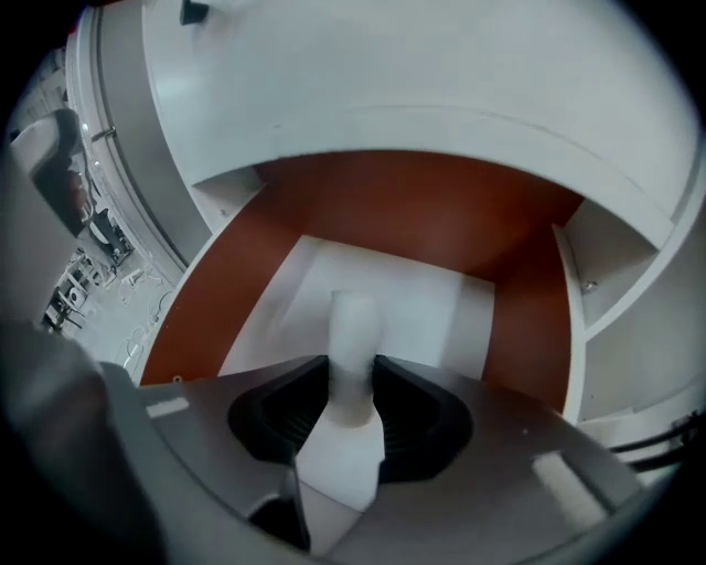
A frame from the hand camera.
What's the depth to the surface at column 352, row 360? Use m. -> Around 0.098 m.
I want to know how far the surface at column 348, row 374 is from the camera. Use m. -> Around 0.098 m.
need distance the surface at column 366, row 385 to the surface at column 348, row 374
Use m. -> Around 0.016 m.
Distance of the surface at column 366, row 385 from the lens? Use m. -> Around 0.100 m.
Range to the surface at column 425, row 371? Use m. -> Around 0.069 m.
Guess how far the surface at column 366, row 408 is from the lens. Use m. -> Around 0.100 m.
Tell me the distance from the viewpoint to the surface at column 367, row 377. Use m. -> Around 0.099 m.
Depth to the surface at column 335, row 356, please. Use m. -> Around 0.099 m.
